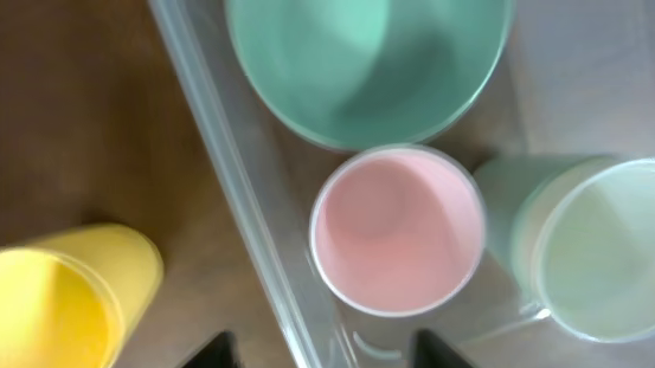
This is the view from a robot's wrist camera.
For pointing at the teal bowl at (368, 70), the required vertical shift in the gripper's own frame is up.
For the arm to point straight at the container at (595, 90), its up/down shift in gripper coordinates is 3.6cm up.
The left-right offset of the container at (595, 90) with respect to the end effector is 17.2cm right.
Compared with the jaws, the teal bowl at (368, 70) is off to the right.
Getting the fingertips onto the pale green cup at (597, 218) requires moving 11.1cm right, 0.1cm up and 7.0cm forward.
